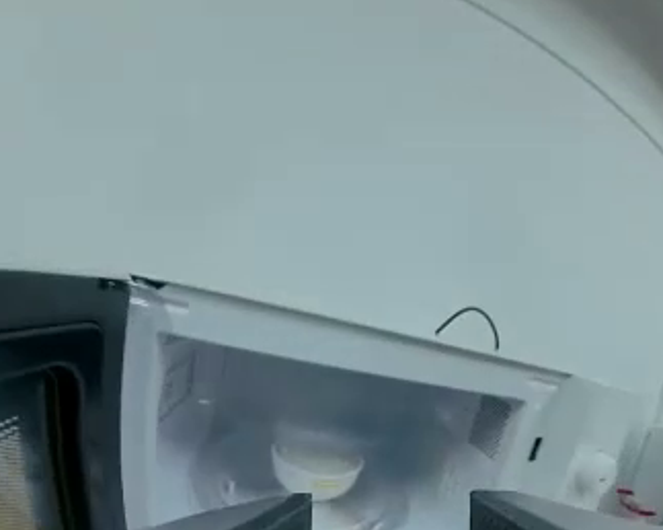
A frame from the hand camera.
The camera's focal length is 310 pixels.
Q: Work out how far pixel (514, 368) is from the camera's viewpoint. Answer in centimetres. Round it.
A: ~19 cm
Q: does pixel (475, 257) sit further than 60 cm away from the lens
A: yep
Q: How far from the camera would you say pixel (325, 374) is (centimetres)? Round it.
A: ~44 cm
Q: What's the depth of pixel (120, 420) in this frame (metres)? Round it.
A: ~0.15 m
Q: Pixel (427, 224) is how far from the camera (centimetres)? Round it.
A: ~77 cm
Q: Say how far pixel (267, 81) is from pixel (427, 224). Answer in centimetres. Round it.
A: ~53 cm
